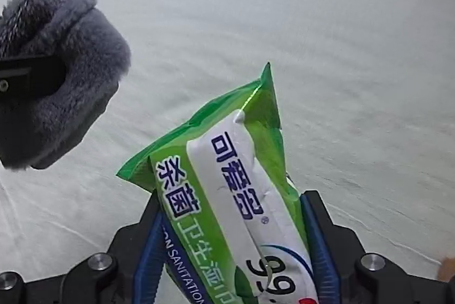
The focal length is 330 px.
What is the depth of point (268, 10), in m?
0.339
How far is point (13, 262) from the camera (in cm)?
25.7
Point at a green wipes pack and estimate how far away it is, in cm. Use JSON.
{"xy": [237, 254], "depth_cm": 9.0}
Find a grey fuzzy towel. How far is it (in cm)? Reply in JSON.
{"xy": [47, 20], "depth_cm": 13.2}
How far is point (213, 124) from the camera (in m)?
0.099
